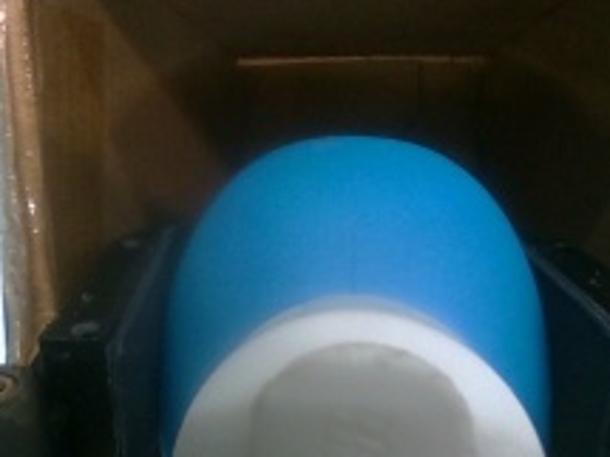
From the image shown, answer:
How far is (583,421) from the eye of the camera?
0.080 metres

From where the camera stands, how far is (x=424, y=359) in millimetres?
61

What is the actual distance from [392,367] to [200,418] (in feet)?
0.069

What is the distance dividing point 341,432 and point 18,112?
1.88 inches

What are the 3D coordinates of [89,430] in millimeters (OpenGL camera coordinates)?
(-25, -23, -70)

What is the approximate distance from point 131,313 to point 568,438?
60 mm

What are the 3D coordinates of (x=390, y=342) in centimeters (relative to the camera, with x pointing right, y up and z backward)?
(0.8, -1.1, -6.2)

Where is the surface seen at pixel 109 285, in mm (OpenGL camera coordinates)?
(-26, -7, -80)

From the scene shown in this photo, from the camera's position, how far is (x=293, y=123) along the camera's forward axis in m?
0.237

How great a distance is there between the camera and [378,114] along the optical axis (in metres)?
0.234

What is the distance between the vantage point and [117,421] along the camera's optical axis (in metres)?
0.070

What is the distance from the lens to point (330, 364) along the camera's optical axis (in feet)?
0.200

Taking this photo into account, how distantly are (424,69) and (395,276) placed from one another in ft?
0.565

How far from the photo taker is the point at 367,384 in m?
0.060

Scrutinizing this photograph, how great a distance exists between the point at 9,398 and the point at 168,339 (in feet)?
0.082

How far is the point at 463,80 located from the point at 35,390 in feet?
0.653

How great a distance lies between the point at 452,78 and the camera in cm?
23.0

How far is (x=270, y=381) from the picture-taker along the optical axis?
0.203ft
